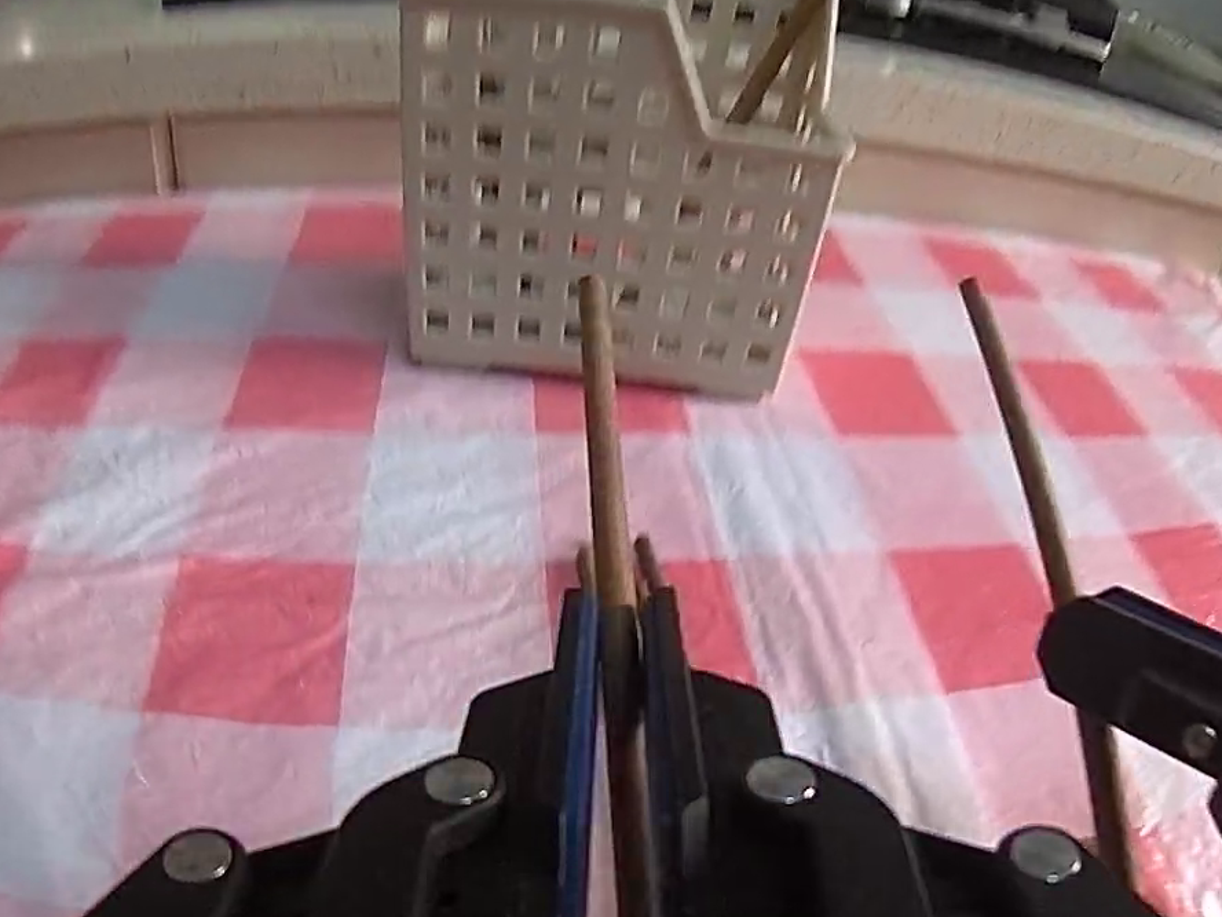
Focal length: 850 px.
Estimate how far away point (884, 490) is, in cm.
29.6
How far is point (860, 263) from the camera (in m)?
0.432
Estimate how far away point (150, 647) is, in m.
0.207
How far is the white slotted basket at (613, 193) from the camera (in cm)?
27.8
